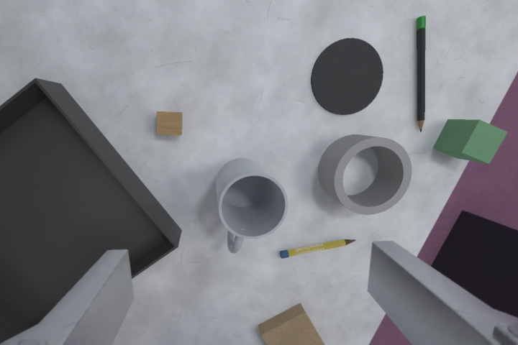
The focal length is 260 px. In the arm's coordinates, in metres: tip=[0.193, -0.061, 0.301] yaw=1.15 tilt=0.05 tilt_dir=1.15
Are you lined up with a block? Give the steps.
Block: pixel (169, 123)
Going straight down, the gripper lands at: (220, 164)
Error right in the picture ≈ -0.061 m
Error up in the picture ≈ 0.057 m
Picture right, in the arm's axes = (cos(yaw), sin(yaw)) = (cos(1.15), sin(1.15)) = (0.408, 0.913)
Picture up, in the arm's axes = (-sin(yaw), cos(yaw)) = (-0.913, 0.408)
Move = error right · picture right + error up · picture up = -0.061 · (0.408, 0.913) + 0.057 · (-0.913, 0.408) = (-0.077, -0.032) m
Goal = tip + move = (0.193, -0.061) + (-0.077, -0.032) = (0.116, -0.093) m
Distance to move = √((-0.077)² + (-0.032)²) = 0.083 m
Lined up (within 0.02 m)? 0.083 ≥ 0.02, so no
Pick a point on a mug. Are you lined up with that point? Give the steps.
Mug: pixel (249, 201)
Going straight down, the gripper lands at: (220, 164)
Error right in the picture ≈ 0.037 m
Error up in the picture ≈ -0.054 m
Picture right, in the arm's axes = (cos(yaw), sin(yaw)) = (cos(1.15), sin(1.15)) = (0.408, 0.913)
Picture up, in the arm's axes = (-sin(yaw), cos(yaw)) = (-0.913, 0.408)
Move = error right · picture right + error up · picture up = 0.037 · (0.408, 0.913) + (-0.054) · (-0.913, 0.408) = (0.064, 0.012) m
Goal = tip + move = (0.193, -0.061) + (0.064, 0.012) = (0.257, -0.049) m
Distance to move = √(0.064² + 0.012²) = 0.065 m
Lined up (within 0.02 m)? 0.065 ≥ 0.02, so no
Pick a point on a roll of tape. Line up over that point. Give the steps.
Roll of tape: pixel (385, 179)
Going straight down, the gripper lands at: (220, 164)
Error right in the picture ≈ 0.219 m
Error up in the picture ≈ -0.027 m
Picture right, in the arm's axes = (cos(yaw), sin(yaw)) = (cos(1.15), sin(1.15)) = (0.408, 0.913)
Picture up, in the arm's axes = (-sin(yaw), cos(yaw)) = (-0.913, 0.408)
Move = error right · picture right + error up · picture up = 0.219 · (0.408, 0.913) + (-0.027) · (-0.913, 0.408) = (0.114, 0.189) m
Goal = tip + move = (0.193, -0.061) + (0.114, 0.189) = (0.307, 0.128) m
Distance to move = √(0.114² + 0.189²) = 0.221 m
Lined up before moving (within 0.02 m)? 0.221 ≥ 0.02, so no
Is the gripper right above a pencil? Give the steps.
Pencil: pixel (315, 248)
Going straight down, the gripper lands at: (220, 164)
Error right in the picture ≈ 0.132 m
Error up in the picture ≈ -0.127 m
Picture right, in the arm's axes = (cos(yaw), sin(yaw)) = (cos(1.15), sin(1.15)) = (0.408, 0.913)
Picture up, in the arm's axes = (-sin(yaw), cos(yaw)) = (-0.913, 0.408)
Move = error right · picture right + error up · picture up = 0.132 · (0.408, 0.913) + (-0.127) · (-0.913, 0.408) = (0.170, 0.069) m
Goal = tip + move = (0.193, -0.061) + (0.170, 0.069) = (0.363, 0.008) m
Distance to move = √(0.170² + 0.069²) = 0.183 m
Lined up (within 0.02 m)? 0.183 ≥ 0.02, so no
